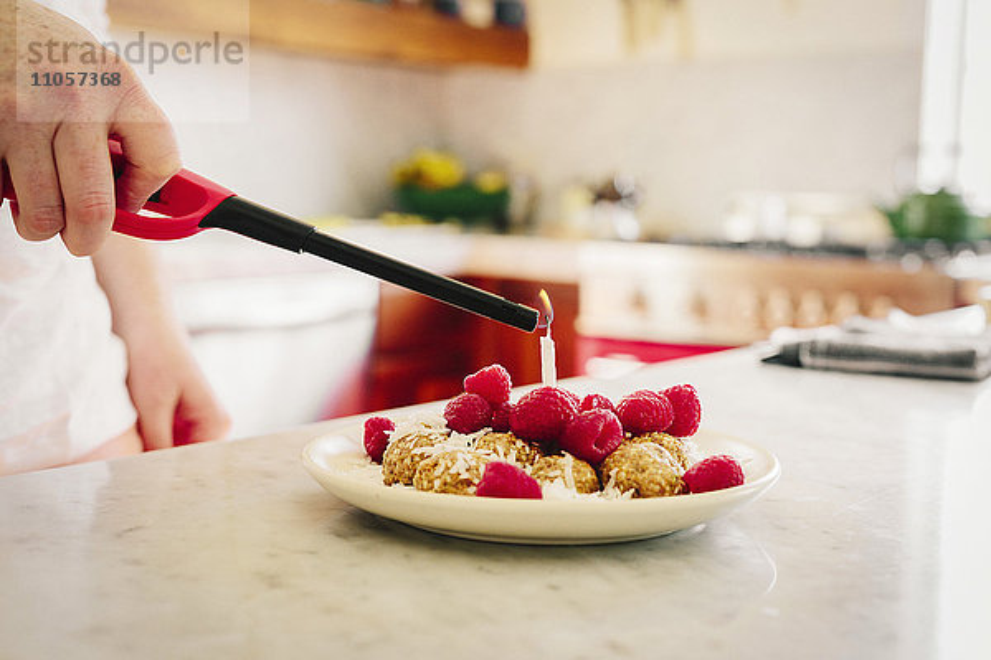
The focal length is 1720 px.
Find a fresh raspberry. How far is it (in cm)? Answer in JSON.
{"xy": [542, 414], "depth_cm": 74.3}
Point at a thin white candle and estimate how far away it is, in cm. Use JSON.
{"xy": [547, 347], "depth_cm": 79.7}
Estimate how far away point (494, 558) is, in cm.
71.0
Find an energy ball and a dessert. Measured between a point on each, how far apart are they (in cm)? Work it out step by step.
Energy ball: at (643, 471), depth: about 72.2 cm
Dessert: at (552, 444), depth: about 75.8 cm
Offset in the image plane: about 3.8 cm
Depth offset = 75.8 - 72.2 = 3.6 cm
Total distance = sqrt(offset in the image plane^2 + depth offset^2) = sqrt(3.8^2 + 3.6^2) = 5.2 cm
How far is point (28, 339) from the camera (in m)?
1.034
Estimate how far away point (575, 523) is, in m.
0.688
